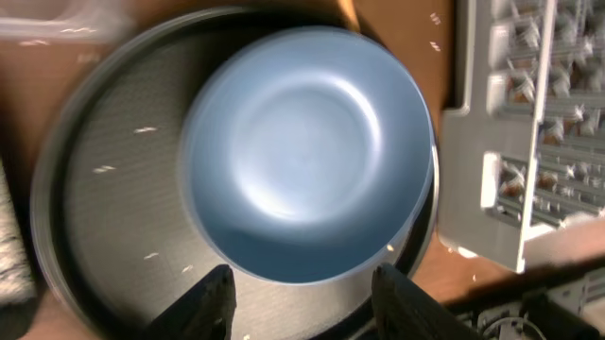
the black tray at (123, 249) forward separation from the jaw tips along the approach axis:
13.3 cm
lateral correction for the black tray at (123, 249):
left
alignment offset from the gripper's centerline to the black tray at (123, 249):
left by 15.6 cm; down by 10.3 cm
